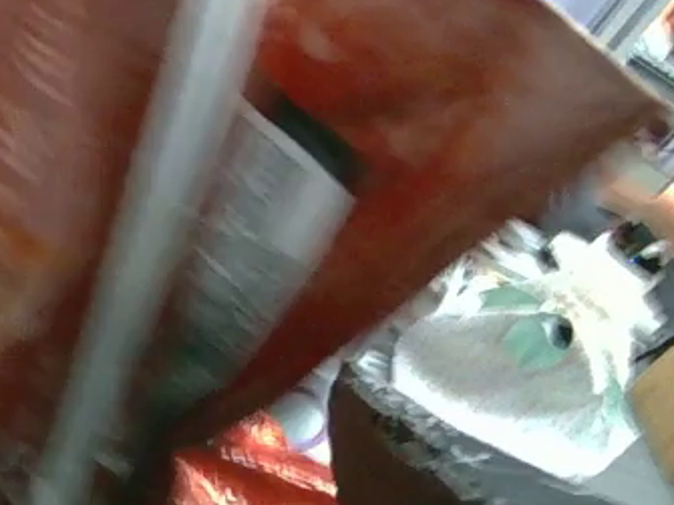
Q: Tell which is farther away: the spot at pixel (13, 75) or the spot at pixel (465, 310). Return JSON.
A: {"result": "spot at pixel (465, 310)"}
Q: what is distance of the spot at pixel (347, 268) to the camera
Measure in centimetres. Return JSON.
A: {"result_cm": 9.9}
Q: In this picture, how far from the camera is the spot at pixel (79, 443), in centimetres? Return JSON.
A: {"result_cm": 10.2}
Q: What depth does the camera see the spot at pixel (155, 184) at, in centimetres? Return JSON.
A: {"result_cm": 8.8}
Q: The spot at pixel (220, 127) or the spot at pixel (540, 455), which one's closer? Return JSON.
A: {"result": "spot at pixel (220, 127)"}
